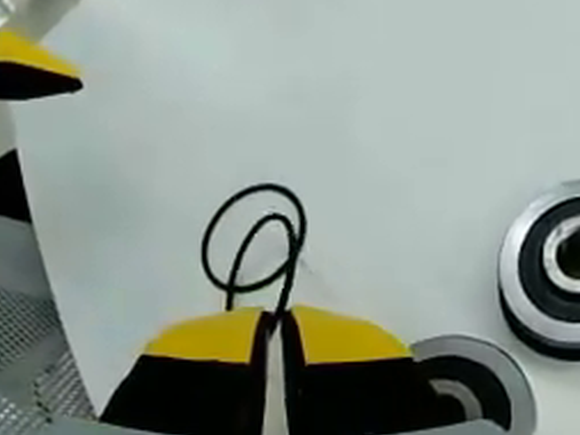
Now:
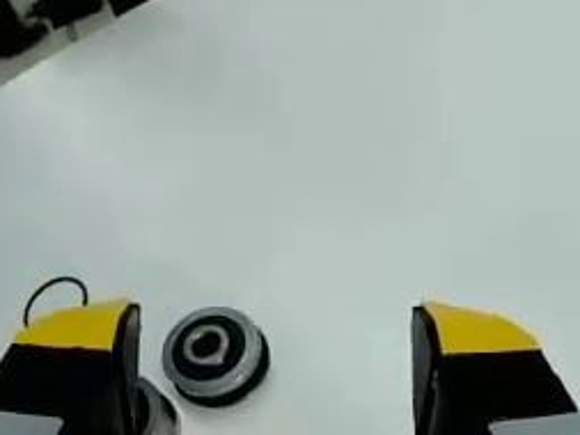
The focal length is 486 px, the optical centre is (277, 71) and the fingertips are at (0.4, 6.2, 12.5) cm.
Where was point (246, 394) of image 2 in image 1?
out of view
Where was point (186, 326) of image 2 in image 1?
[542, 217]
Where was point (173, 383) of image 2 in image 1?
[515, 327]
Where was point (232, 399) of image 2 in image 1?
out of view
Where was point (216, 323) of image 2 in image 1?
out of view
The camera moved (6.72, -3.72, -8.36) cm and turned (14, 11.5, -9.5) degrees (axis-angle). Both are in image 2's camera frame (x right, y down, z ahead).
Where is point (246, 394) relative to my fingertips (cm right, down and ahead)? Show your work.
In image 1: out of view, so can't triangulate
Estimated depth ≈ 16.1 cm
Right of the camera ≈ -1.2 cm
Down from the camera ≈ 12.8 cm
From the fingertips = (right, down, depth) - fingertips = (-1.2, 12.8, 16.1) - (0.4, 6.2, 12.5) = (-1.6, 6.6, 3.6) cm
Is that point where the fingertips would close? no
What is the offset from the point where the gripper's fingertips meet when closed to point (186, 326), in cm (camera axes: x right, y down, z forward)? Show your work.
In image 1: (542, 217)
Lens distortion: too large to triangulate
Estimated depth ≈ 18.0 cm
Right of the camera ≈ -3.8 cm
Down from the camera ≈ 10.6 cm
From the fingertips = (right, down, depth) - fingertips = (-3.8, 10.6, 18.0) - (0.4, 6.2, 12.5) = (-4.2, 4.4, 5.5) cm
Is that point where the fingertips would close? no
